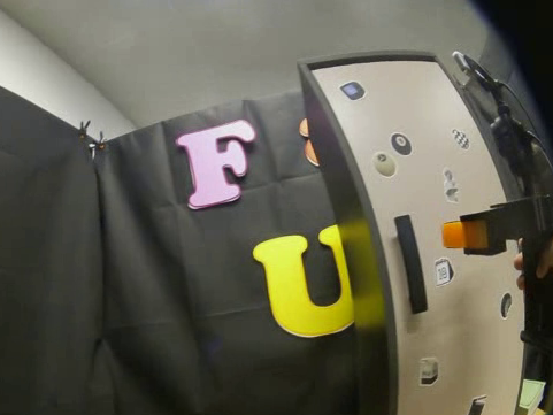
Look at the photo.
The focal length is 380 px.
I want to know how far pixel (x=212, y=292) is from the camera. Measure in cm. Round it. ~103 centimetres.
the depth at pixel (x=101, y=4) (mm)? ~2239 millimetres.
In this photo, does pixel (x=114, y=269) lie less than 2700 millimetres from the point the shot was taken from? Yes.
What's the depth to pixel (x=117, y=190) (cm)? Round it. ~133 centimetres.
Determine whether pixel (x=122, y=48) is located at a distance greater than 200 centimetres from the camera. Yes.
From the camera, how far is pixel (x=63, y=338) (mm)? ~884 millimetres.
